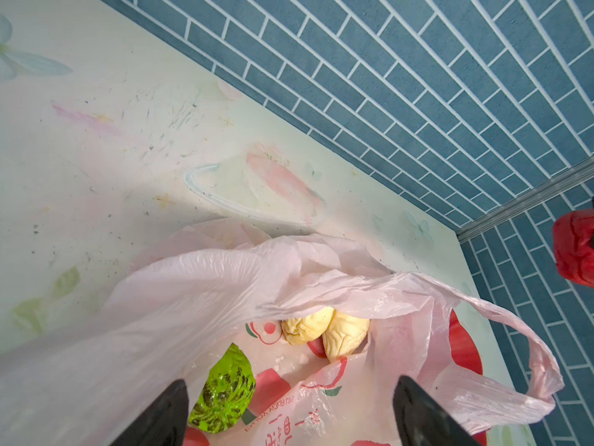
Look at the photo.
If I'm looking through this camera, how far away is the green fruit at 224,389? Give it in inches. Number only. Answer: 7.7
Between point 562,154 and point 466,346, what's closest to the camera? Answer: point 466,346
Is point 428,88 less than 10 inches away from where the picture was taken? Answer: No
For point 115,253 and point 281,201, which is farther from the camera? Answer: point 281,201
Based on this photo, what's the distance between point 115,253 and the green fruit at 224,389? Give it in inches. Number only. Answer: 7.0
